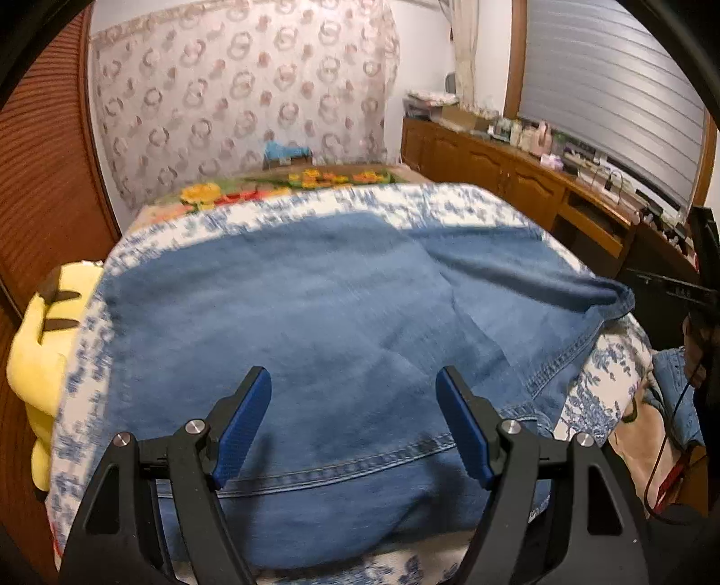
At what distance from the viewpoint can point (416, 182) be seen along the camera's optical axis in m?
1.25

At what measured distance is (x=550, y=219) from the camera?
1.10m

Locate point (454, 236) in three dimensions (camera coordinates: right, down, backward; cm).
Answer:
(12.2, -8.1, -31.6)

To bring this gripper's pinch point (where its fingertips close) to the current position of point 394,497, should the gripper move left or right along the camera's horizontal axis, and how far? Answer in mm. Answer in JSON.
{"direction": "right", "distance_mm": 19}

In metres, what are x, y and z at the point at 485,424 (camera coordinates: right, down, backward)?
(0.041, 0.037, -0.073)

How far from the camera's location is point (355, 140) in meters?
1.88

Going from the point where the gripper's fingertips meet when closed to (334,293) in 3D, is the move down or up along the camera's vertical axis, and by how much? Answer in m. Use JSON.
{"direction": "up", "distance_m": 0.042}

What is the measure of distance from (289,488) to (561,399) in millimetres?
194

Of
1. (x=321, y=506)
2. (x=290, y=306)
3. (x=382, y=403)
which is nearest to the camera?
(x=321, y=506)

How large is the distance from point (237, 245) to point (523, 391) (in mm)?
232

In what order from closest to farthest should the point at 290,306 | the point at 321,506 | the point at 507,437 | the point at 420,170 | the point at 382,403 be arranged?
the point at 507,437
the point at 321,506
the point at 382,403
the point at 290,306
the point at 420,170

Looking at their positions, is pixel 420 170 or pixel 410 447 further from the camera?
pixel 420 170

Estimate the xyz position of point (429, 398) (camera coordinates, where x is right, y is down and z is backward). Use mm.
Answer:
(41, 51, -142)

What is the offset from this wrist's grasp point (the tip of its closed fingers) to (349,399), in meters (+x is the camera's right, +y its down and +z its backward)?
(-0.002, 0.014, -0.006)

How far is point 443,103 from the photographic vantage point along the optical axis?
1.54m

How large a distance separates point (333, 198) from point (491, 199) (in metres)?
0.31

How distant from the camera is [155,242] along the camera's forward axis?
0.30 metres

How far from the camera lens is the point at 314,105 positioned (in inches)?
63.46

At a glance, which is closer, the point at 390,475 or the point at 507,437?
the point at 507,437

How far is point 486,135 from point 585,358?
1.81 meters

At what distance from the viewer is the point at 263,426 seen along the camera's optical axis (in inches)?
4.97

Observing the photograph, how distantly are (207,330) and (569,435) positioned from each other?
27.5 cm

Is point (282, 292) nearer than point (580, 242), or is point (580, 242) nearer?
point (282, 292)

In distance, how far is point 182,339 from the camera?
16.4 cm

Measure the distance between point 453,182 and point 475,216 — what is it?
60.84 inches

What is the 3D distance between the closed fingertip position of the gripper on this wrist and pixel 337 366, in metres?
0.02

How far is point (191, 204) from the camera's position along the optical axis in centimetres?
98.3
